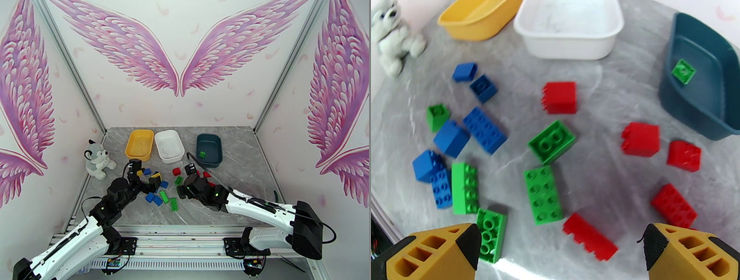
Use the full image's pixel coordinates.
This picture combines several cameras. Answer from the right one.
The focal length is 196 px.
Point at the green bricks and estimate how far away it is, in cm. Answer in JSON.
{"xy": [543, 194], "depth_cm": 20.8}
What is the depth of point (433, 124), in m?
0.244
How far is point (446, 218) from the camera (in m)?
0.220
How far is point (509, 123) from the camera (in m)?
0.261
